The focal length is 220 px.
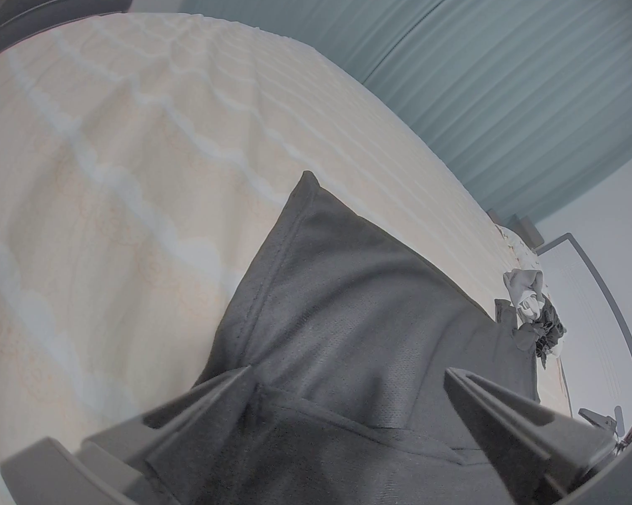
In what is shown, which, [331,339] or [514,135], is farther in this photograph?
[514,135]

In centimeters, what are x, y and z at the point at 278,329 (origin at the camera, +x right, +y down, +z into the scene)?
(-2.0, 3.9, 10.6)

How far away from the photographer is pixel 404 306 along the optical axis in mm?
166

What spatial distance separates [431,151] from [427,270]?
0.984 m

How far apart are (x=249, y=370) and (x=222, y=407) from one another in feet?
0.073

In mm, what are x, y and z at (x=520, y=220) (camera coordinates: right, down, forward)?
(1683, -307, 1321)

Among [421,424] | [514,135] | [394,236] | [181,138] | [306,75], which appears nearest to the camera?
[421,424]

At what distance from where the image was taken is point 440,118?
1152 mm

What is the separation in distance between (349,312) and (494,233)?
1.178 m

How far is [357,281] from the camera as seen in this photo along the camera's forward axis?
0.152m

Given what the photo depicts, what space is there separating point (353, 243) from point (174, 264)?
123 millimetres

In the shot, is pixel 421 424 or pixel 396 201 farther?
pixel 396 201

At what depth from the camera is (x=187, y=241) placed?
10.9 centimetres

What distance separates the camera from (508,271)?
2.034 ft

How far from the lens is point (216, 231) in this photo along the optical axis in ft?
0.396

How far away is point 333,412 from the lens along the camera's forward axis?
0.308 feet

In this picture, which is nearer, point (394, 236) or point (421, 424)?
point (421, 424)

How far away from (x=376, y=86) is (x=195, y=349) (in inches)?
63.35

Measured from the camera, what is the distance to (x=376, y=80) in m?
1.143

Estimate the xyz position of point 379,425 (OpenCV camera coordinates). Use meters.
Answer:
(0.035, 0.101, 0.100)

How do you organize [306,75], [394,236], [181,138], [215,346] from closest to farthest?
[215,346], [181,138], [394,236], [306,75]

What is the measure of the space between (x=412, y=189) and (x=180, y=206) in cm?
36.9

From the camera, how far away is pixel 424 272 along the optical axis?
212 mm
